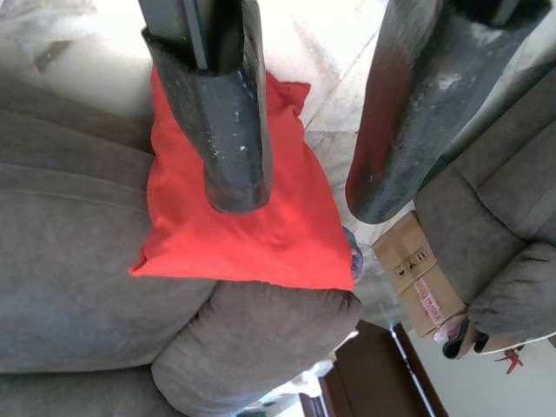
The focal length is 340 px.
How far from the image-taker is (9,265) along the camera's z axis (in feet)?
1.594

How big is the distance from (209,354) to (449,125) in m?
0.726

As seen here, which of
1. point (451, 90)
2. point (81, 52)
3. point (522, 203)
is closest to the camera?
point (451, 90)

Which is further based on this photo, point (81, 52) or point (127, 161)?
point (81, 52)

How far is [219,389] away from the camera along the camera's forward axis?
2.500 feet

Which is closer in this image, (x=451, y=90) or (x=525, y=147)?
(x=451, y=90)

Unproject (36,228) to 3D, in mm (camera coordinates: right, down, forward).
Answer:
(-349, 20, 479)

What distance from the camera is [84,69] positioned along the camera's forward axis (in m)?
0.726

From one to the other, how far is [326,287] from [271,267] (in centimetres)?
14.9

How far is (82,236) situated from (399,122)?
0.551 m

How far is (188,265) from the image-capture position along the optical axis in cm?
44.3

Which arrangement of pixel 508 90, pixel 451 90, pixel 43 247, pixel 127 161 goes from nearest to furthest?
pixel 451 90 → pixel 43 247 → pixel 127 161 → pixel 508 90

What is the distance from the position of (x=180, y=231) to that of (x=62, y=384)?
0.617m

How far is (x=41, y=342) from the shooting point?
62.7 centimetres

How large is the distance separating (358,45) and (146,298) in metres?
0.737

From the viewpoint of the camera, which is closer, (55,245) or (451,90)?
(451,90)

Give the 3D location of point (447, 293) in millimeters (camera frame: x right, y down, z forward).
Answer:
(575, 275, 1172)

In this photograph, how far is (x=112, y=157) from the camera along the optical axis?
1.893 ft

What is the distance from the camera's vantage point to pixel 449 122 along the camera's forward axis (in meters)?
0.060

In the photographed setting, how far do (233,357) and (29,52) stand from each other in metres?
0.738

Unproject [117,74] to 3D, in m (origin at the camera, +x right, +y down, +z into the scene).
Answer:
(-0.363, -0.310, 0.749)

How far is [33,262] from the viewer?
49.6 centimetres

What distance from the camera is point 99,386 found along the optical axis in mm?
803
